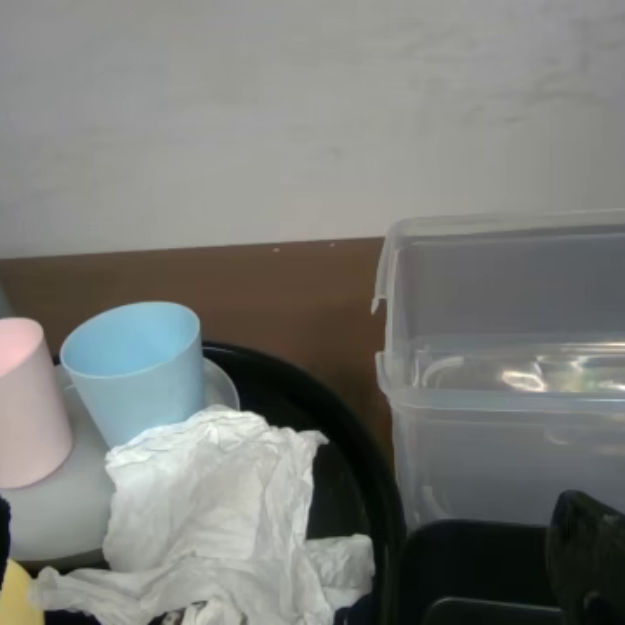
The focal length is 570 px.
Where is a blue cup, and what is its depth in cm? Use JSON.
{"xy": [131, 355], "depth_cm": 34.5}
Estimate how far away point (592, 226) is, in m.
0.343
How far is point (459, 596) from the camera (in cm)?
24.8
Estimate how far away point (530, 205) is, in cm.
57.1
